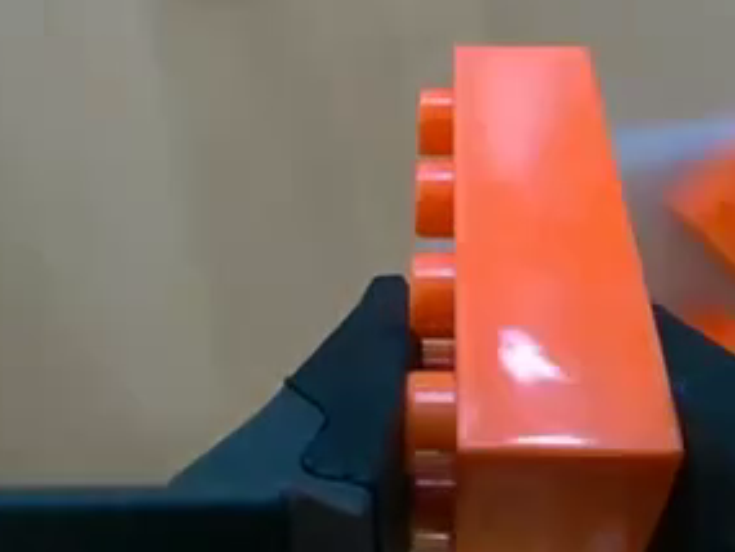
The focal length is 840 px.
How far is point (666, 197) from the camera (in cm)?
24.9
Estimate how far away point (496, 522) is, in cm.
7.2
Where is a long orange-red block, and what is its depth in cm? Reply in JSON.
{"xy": [542, 313], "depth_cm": 7.9}
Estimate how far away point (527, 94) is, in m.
0.107
